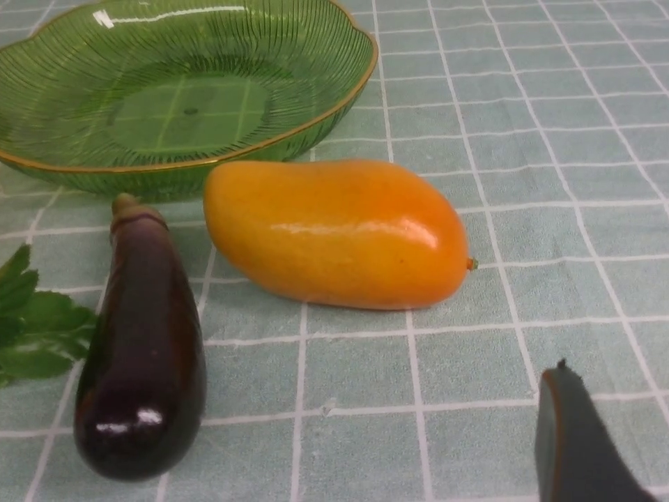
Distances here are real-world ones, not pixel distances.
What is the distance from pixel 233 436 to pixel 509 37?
0.38 metres

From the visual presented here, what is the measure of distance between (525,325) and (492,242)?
0.185ft

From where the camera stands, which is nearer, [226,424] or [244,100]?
[226,424]

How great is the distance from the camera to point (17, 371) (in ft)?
0.91

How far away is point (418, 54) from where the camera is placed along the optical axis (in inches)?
18.73

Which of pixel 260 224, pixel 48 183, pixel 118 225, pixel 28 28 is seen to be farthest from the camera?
pixel 28 28

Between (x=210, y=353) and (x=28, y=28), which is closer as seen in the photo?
(x=210, y=353)

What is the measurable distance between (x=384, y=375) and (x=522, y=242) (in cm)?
10.7

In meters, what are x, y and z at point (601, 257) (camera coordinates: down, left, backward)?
(0.003, -0.132, -0.303)

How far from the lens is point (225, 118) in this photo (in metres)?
0.42

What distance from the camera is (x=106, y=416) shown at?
0.21m

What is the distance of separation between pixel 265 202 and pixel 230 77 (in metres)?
0.23

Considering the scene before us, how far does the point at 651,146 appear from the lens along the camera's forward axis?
0.37 m

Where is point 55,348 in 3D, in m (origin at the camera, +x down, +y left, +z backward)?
(0.042, 0.119, -0.283)

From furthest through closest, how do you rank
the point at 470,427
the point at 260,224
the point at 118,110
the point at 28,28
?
the point at 28,28, the point at 118,110, the point at 260,224, the point at 470,427

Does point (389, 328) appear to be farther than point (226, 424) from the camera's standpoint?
Yes

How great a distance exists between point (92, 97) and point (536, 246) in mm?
317

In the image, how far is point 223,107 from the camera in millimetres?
435

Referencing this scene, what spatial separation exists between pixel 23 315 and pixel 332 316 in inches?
5.09

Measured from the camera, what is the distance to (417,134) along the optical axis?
15.60 inches

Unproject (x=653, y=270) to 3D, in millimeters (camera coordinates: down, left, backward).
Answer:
(9, -153, -294)

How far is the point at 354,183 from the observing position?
0.862ft

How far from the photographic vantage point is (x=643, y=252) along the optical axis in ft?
0.99
